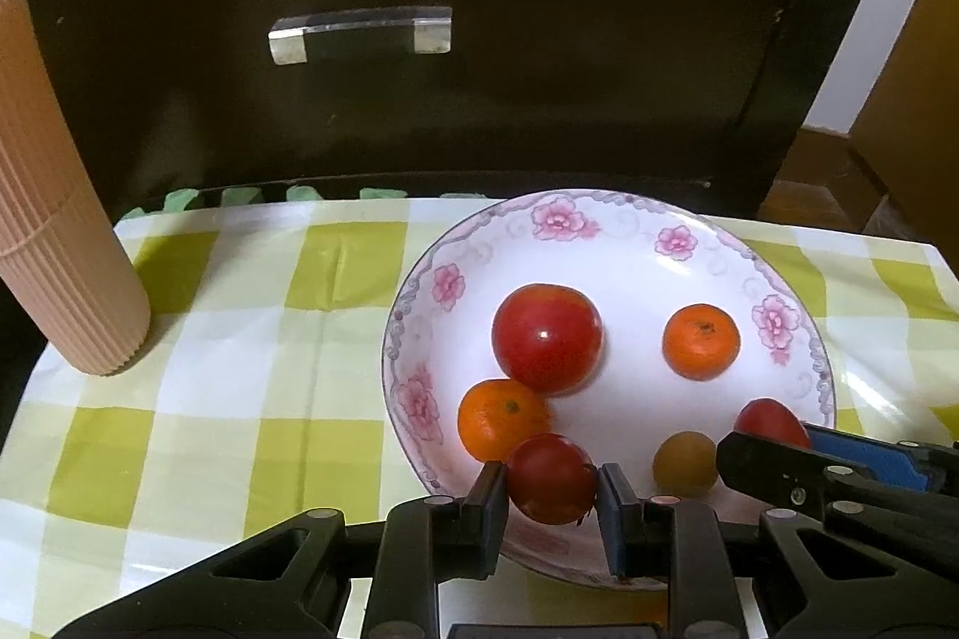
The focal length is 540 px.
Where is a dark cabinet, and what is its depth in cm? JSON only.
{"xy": [487, 49], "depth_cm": 24.8}
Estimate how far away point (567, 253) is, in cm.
25.7
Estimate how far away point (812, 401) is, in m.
0.208
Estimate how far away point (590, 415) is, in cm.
21.9
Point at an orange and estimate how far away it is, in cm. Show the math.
Location: (700, 341)
Opposite edges: (672, 369), (728, 314)
Apparent size = √((728 − 672)² + (369 − 314)²) = 78 px
Actual size ≈ 3.4 cm
Depth = focal length × actual size / apparent size = 540 × 3.4 / 78 = 23.5 cm
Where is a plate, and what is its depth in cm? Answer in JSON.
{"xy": [787, 298], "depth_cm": 23.2}
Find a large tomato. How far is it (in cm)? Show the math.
Location: (547, 339)
Opposite edges: (547, 284), (547, 396)
Apparent size = 396 − 284 = 112 px
Actual size ≈ 4.2 cm
Depth = focal length × actual size / apparent size = 540 × 4.2 / 112 = 20.2 cm
